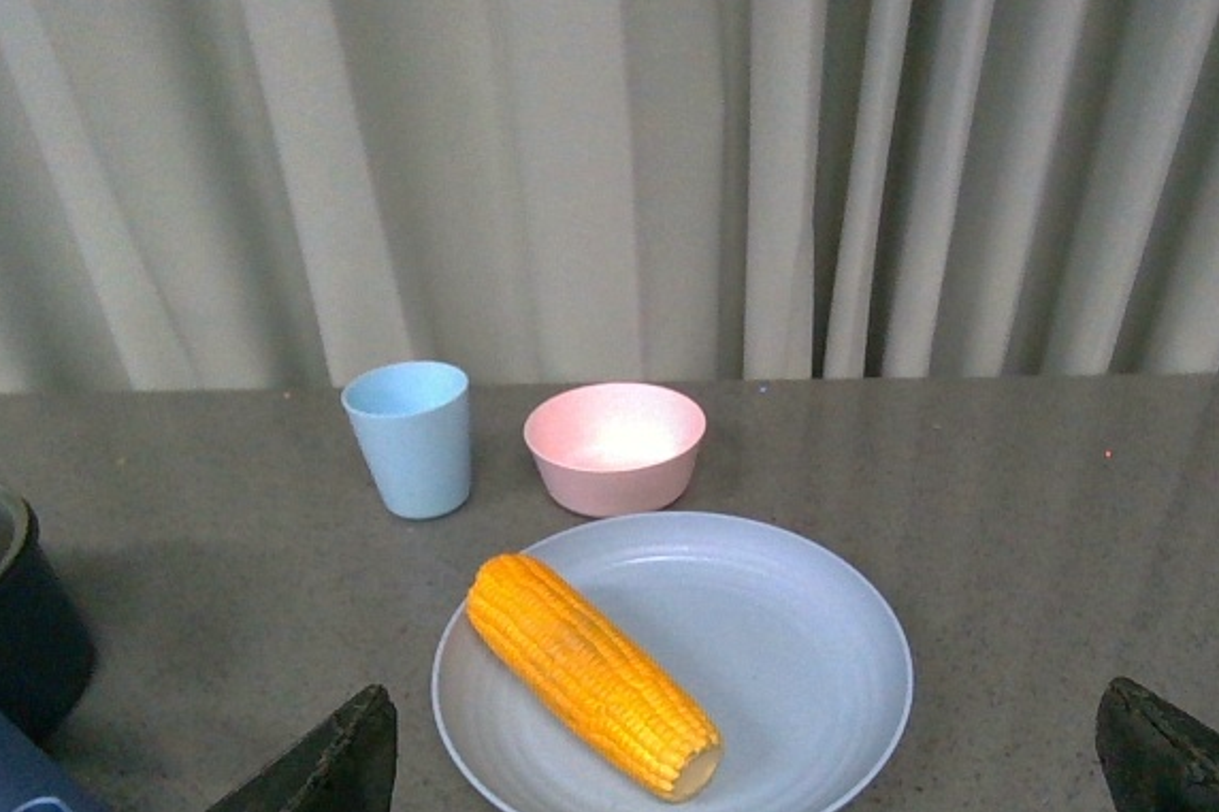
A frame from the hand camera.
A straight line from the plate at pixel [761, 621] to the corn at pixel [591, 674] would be 0.120m long.
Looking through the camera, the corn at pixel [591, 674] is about 0.372m away.
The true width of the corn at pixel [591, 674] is 0.046m.
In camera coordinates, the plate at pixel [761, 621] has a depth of 0.458m.
